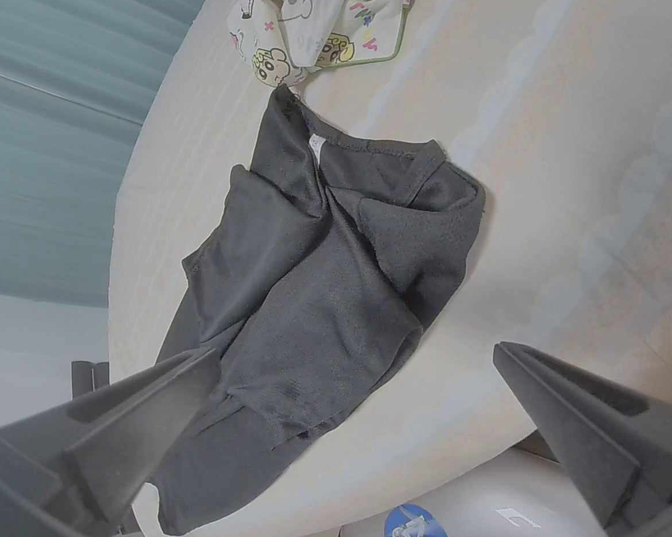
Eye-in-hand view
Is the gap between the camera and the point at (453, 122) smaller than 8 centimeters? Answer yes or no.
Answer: no
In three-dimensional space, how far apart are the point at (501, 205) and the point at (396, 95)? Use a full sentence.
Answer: As the crow flies, the point at (501, 205) to the point at (396, 95) is 10.1 centimeters.
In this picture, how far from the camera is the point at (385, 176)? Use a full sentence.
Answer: Relative to the camera, the point at (385, 176) sits at a depth of 16.1 centimeters.
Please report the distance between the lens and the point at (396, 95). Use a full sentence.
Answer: The point at (396, 95) has a depth from the camera of 16.5 centimeters.
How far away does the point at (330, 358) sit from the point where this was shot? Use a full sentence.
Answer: In this image, the depth of the point at (330, 358) is roughly 16.2 centimeters.
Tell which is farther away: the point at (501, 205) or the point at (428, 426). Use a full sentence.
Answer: For the point at (501, 205) versus the point at (428, 426), the deeper object is the point at (428, 426).
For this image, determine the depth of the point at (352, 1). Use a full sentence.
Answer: Measured from the camera, the point at (352, 1) is 15.0 centimeters away.
